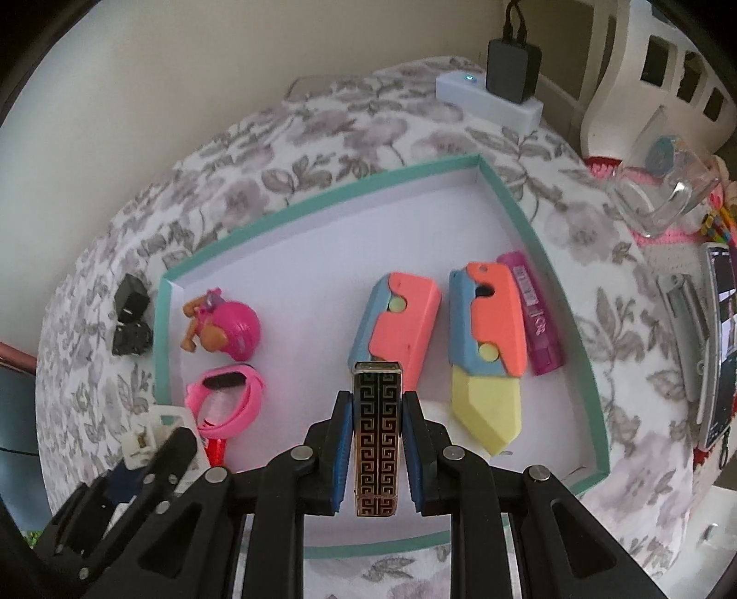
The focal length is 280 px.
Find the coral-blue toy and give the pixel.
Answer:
[399, 323]

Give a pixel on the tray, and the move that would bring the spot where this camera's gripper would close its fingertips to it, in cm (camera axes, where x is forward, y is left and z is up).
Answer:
(544,258), offset (1.9, -10.4, 7.7)

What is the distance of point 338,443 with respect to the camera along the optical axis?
0.082 m

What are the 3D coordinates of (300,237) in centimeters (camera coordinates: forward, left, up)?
(21.7, 6.0, 7.0)

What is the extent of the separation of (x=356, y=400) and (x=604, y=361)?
0.168m

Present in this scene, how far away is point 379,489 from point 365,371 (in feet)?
0.177

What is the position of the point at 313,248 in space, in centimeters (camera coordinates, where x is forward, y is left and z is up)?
(21.1, 4.6, 5.9)

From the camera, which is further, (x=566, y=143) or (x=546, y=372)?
(x=566, y=143)

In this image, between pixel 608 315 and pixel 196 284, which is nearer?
pixel 608 315

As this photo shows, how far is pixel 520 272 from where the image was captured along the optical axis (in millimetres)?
163

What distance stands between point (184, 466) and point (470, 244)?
0.225 metres

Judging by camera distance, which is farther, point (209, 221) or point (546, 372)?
point (209, 221)

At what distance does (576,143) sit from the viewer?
0.792 feet

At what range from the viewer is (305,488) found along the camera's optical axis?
66mm

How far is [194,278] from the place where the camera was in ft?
0.746

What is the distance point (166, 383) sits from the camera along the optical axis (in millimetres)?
188

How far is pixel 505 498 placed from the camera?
6.0 centimetres

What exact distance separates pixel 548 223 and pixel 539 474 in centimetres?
19.3

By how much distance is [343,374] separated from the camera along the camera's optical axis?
17.9cm
